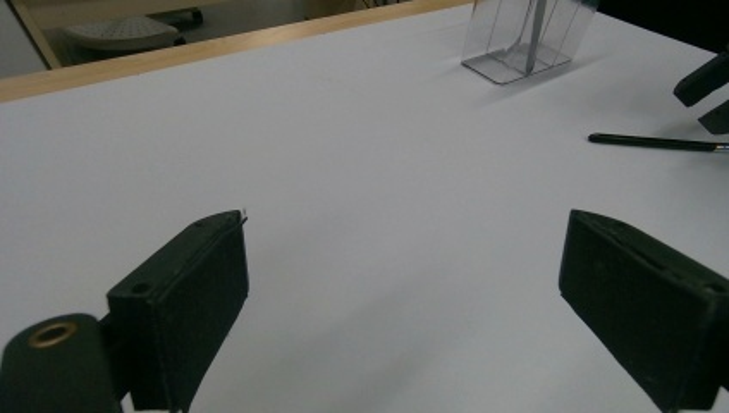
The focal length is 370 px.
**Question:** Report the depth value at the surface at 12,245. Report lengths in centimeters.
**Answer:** 21.3 centimeters

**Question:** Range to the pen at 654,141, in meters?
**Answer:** 0.307 meters

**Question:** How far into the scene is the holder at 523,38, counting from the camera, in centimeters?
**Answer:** 34.1 centimeters

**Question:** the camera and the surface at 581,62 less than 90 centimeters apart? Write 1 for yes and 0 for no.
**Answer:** 1

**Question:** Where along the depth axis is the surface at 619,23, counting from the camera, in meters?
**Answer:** 0.513 meters

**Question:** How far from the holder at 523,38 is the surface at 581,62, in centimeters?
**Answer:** 12.5 centimeters

